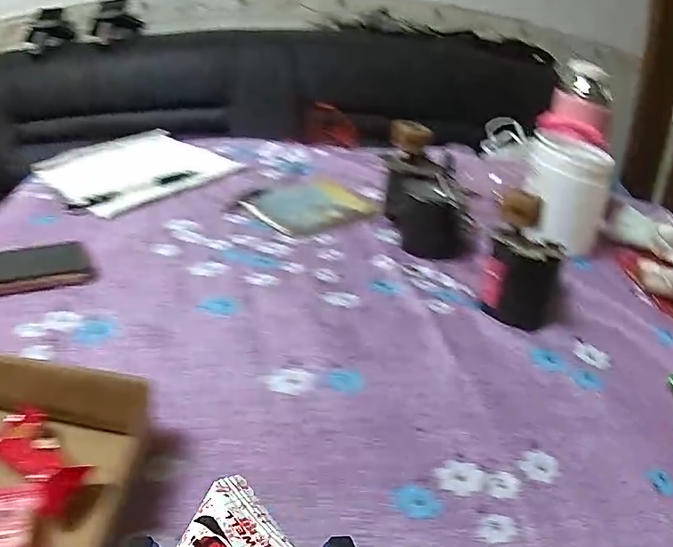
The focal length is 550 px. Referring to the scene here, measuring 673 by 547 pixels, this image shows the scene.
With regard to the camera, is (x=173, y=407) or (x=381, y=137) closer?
(x=173, y=407)

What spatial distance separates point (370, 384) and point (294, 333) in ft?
0.21

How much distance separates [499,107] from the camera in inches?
60.21

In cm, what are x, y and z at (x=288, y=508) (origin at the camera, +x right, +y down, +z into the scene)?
(-2.0, 10.8, 23.4)

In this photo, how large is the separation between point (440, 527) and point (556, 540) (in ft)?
0.21

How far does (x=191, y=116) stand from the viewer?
1410mm

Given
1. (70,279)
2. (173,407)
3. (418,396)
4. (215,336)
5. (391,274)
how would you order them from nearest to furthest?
(173,407) < (418,396) < (215,336) < (70,279) < (391,274)

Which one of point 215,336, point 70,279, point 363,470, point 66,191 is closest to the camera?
point 363,470

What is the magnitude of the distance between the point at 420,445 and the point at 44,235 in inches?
15.22

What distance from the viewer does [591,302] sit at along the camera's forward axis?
0.42 metres

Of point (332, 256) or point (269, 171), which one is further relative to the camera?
point (269, 171)

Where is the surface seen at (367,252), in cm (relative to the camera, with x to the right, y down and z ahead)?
(2.7, -1.8, 47.3)

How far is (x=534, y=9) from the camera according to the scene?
1606 millimetres

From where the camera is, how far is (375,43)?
1485mm

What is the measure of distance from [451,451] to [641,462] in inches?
5.16

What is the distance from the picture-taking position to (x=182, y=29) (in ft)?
5.09

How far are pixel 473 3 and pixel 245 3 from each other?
0.71m

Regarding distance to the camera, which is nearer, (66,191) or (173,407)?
(173,407)

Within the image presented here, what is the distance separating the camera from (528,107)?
1531 millimetres

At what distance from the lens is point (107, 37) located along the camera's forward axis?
137.7 centimetres

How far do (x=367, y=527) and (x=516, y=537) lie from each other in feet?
0.25

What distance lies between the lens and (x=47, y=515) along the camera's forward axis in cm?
20.3

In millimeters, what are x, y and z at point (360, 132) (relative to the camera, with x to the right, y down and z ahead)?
(76, -388, 1469)
